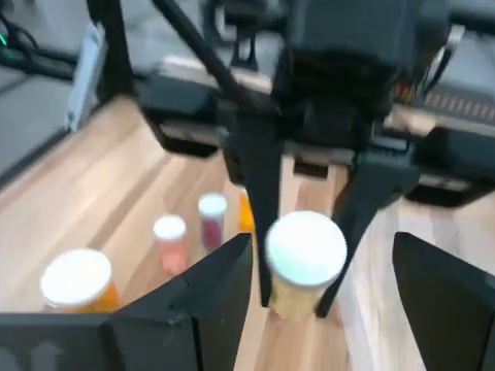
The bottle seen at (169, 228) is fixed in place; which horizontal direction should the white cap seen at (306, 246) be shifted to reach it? Left.
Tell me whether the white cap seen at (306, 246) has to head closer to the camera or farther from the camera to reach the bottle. Farther.
